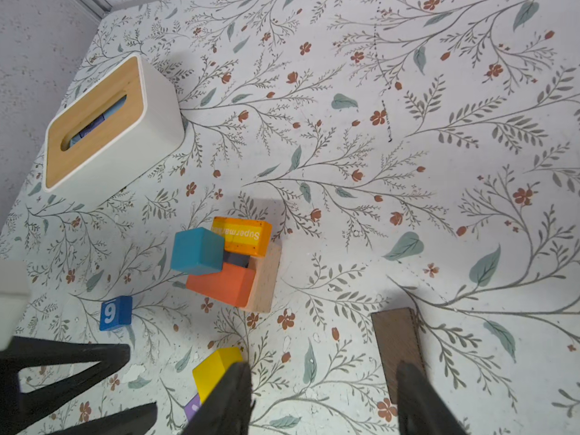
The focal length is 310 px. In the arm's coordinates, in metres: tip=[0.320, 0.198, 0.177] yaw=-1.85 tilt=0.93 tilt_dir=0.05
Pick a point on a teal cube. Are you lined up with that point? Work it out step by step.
Teal cube: at (196, 255)
Spot straight below the gripper: (406, 357)
Error right in the image ~ -0.143 m
Error up in the image ~ 0.070 m
Image right, in the arm's axes = (cos(yaw), sin(yaw)) = (cos(-1.85), sin(-1.85)) = (-0.276, -0.961)
Image up, in the arm's axes = (-sin(yaw), cos(yaw)) = (0.961, -0.276)
Move = error right * image right + error up * image up = -0.143 * (-0.276, -0.961) + 0.070 * (0.961, -0.276) = (0.107, 0.118) m
Goal = tip + move = (0.320, 0.198) + (0.107, 0.118) = (0.427, 0.316) m
Length of the move = sqrt(0.107**2 + 0.118**2) = 0.159 m
Lined up (within 0.02 m)? 0.159 >= 0.02, so no
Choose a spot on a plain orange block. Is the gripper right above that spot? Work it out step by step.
Plain orange block: at (227, 286)
Spot straight below the gripper: (406, 357)
Error right in the image ~ -0.135 m
Error up in the image ~ 0.052 m
Image right, in the arm's axes = (cos(yaw), sin(yaw)) = (cos(-1.85), sin(-1.85)) = (-0.276, -0.961)
Image up, in the arm's axes = (-sin(yaw), cos(yaw)) = (0.961, -0.276)
Move = error right * image right + error up * image up = -0.135 * (-0.276, -0.961) + 0.052 * (0.961, -0.276) = (0.087, 0.115) m
Goal = tip + move = (0.320, 0.198) + (0.087, 0.115) = (0.407, 0.313) m
Length of the move = sqrt(0.087**2 + 0.115**2) = 0.144 m
Lined up (within 0.02 m)? 0.144 >= 0.02, so no
